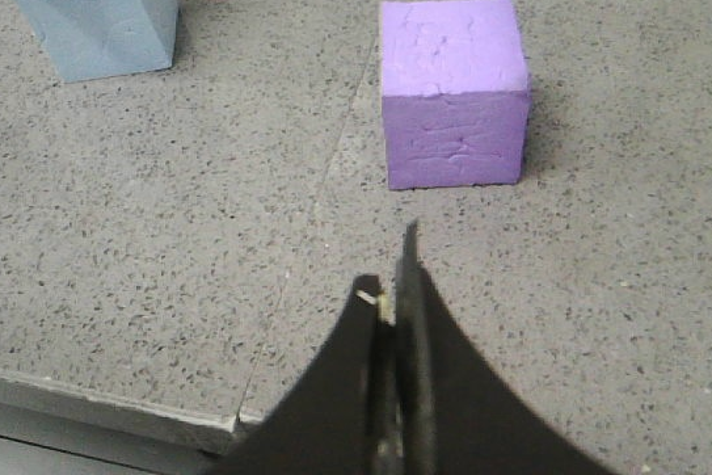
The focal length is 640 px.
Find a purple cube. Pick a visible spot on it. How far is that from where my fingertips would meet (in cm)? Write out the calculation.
Where the fingertips would meet: pixel (397, 322), depth: about 11.7 cm
Purple cube: pixel (456, 88), depth: about 24.8 cm
Forward = object depth - fingertip depth = 24.8 - 11.7 = 13.1 cm
Right of the fingertips: about 2.6 cm
Down from the fingertips: about -5.4 cm
Distance = sqrt(forward^2 + right^2 + down^2) = sqrt(13.1^2 + 2.6^2 + (-5.4)^2) = 14.4 cm
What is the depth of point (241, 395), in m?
0.235
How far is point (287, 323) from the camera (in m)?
0.253
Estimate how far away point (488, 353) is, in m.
0.239
